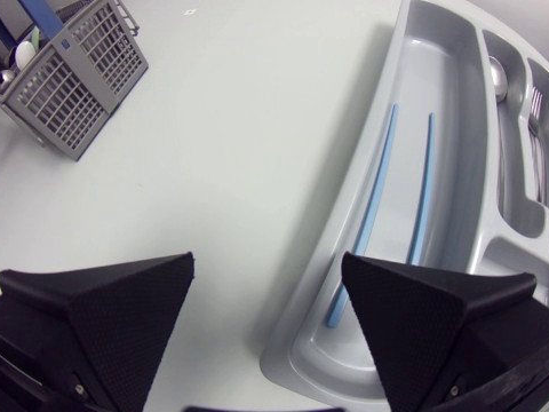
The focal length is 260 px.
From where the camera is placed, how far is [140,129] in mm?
218

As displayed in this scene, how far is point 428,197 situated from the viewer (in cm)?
16.4

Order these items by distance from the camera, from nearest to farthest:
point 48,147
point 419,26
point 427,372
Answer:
point 427,372, point 419,26, point 48,147

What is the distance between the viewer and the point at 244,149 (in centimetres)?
19.6

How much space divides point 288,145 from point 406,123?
0.332 feet

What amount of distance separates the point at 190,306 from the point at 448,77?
315mm

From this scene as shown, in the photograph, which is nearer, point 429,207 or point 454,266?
point 454,266

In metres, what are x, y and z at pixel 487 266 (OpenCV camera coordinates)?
(0.144, 0.043, 0.129)

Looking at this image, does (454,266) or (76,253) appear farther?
(76,253)

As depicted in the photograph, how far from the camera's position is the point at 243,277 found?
163mm

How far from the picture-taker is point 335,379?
12.2cm

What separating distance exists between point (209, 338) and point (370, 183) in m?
0.149

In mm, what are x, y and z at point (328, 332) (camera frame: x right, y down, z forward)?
(33, 77, 143)

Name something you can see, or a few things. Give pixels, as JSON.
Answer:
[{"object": "metal spoon", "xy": [496, 78]}, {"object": "drawer organizer", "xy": [304, 321]}, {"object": "fork", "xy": [534, 115]}]

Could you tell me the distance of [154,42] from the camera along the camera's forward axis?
276 millimetres

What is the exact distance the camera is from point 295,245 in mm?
166

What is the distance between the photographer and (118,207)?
191mm

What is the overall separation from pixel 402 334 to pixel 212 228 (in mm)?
141
